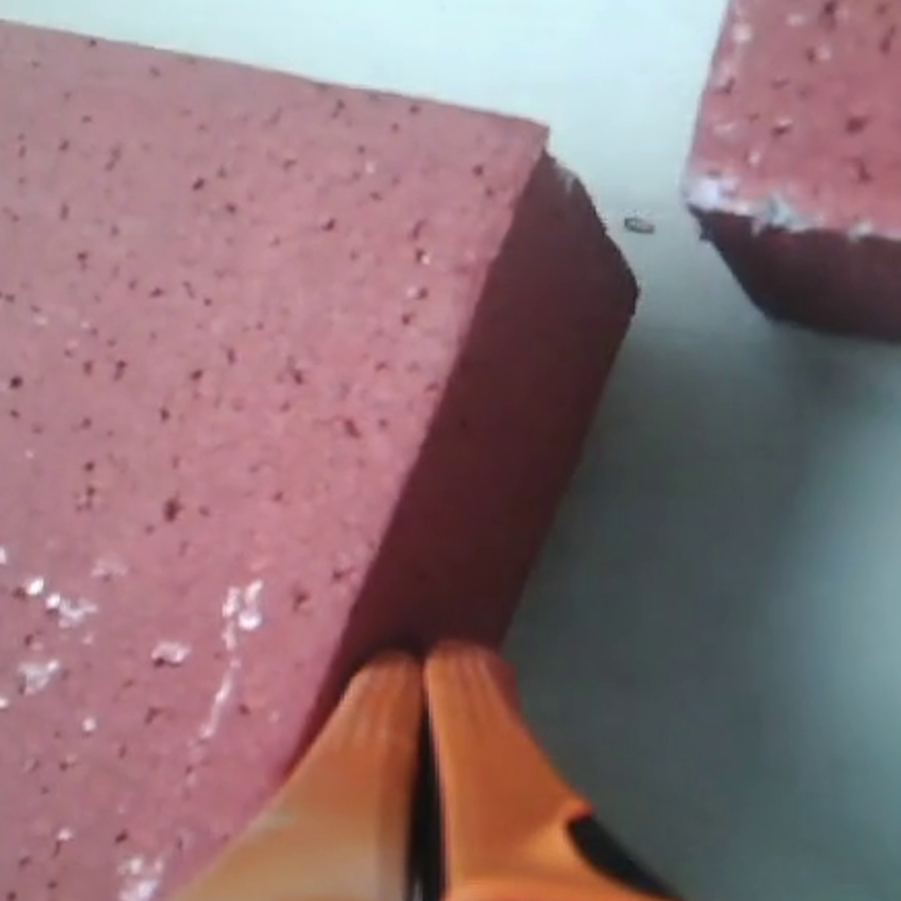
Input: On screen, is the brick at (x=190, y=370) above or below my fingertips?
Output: Above
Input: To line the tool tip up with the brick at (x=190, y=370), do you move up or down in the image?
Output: Up
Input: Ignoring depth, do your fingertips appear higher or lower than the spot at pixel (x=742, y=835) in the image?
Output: Higher
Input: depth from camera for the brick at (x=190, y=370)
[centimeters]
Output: ~12.4 cm
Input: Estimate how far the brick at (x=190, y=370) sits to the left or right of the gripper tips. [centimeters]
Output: Left by 2.9 cm
